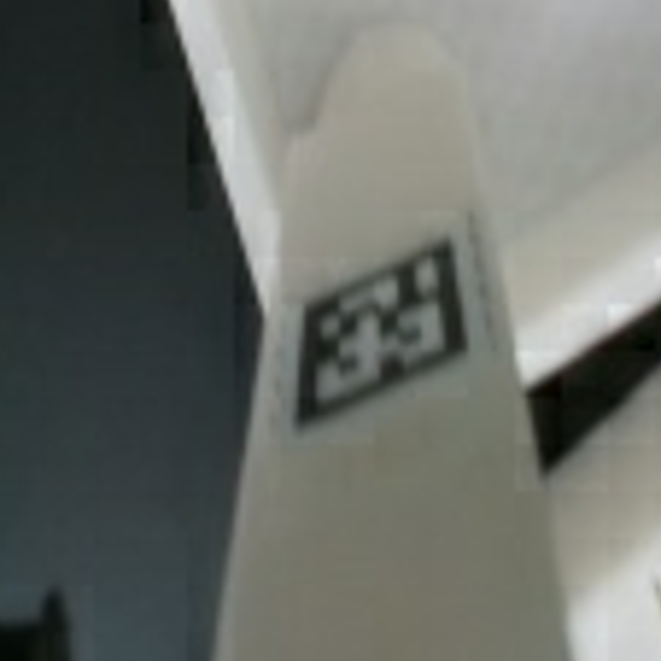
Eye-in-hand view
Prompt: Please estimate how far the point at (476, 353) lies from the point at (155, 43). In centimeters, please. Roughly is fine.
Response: That's roughly 11 cm.

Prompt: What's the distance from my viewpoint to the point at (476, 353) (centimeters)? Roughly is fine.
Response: I'd estimate 9 cm.

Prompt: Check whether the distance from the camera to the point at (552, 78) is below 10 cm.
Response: no

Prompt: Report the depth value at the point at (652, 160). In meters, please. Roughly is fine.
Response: The camera is 0.18 m from the point at (652, 160).

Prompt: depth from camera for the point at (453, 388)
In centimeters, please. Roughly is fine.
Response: About 9 cm from the camera.

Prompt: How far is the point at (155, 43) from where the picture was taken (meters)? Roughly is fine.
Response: The point at (155, 43) sits about 0.19 m away.

